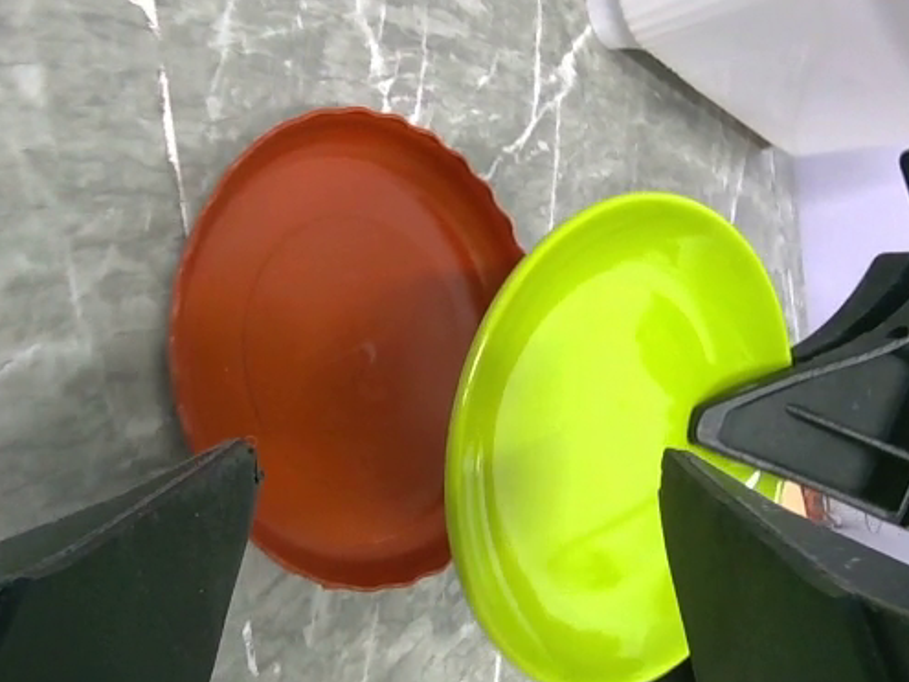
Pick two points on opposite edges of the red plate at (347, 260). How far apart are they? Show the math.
Actual size ≈ 16.3 cm
Edges: (279, 562), (384, 117)
Size in pixels = √((384 − 279)² + (562 − 117)²) = 457 px
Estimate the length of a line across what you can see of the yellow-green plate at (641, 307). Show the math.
Actual size ≈ 14.0 cm
Edges: (520, 668), (683, 199)
Size in pixels = √((683 − 520)² + (668 − 199)²) = 497 px
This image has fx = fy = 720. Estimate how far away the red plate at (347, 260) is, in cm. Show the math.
Depth = focal length × actual size ÷ size in pixels = 720 × 16.3 ÷ 457 = 25.7 cm
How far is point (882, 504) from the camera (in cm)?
25.2
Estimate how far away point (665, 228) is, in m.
0.218
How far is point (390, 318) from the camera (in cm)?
28.7
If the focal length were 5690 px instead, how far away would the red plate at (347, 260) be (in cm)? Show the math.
Depth = focal length × actual size ÷ size in pixels = 5690 × 16.3 ÷ 457 = 202.9 cm
